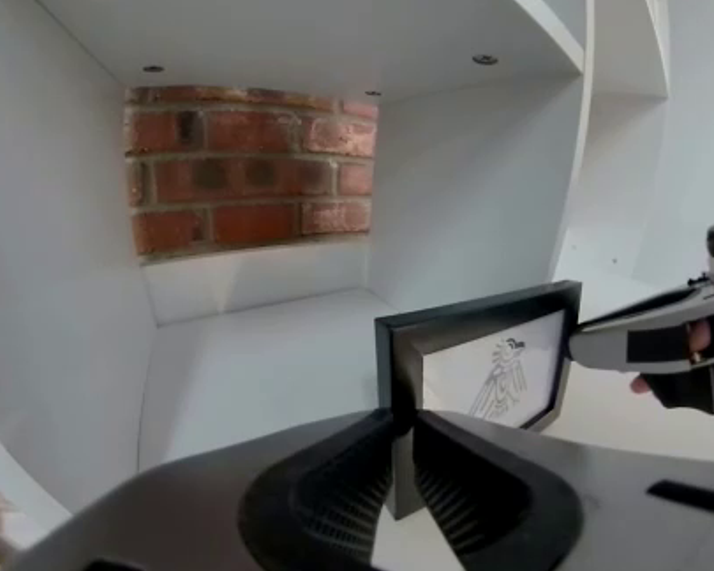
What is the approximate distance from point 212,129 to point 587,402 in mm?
499

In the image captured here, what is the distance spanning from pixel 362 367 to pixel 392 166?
206 millimetres

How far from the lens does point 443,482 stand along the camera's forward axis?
0.276ft

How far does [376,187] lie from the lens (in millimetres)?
301

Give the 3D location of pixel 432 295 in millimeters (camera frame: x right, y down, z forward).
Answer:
(72, 10, 246)

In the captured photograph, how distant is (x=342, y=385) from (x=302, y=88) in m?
0.269

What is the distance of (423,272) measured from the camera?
0.827ft

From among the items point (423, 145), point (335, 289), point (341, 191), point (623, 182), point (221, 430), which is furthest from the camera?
point (623, 182)

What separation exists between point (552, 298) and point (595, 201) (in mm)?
756

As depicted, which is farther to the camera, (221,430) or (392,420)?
(221,430)

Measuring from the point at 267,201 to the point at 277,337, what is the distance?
0.193 metres

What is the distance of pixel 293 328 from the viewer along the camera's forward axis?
27.0 cm

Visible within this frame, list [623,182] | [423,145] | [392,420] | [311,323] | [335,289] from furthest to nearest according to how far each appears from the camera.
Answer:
[623,182] > [335,289] > [311,323] > [423,145] > [392,420]

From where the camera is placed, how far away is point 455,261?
213 mm

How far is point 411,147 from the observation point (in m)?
0.236

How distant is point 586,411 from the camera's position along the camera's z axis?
0.169 meters

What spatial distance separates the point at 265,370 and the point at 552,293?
0.216 meters

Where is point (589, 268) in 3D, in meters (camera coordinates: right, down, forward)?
(0.617, -0.043, 0.547)

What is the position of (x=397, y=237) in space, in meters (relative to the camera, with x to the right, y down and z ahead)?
(0.043, -0.053, 0.282)

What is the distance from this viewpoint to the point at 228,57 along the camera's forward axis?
0.140 metres

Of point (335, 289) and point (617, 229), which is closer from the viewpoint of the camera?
point (335, 289)

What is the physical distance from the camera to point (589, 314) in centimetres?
32.6

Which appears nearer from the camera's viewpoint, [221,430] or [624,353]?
[624,353]
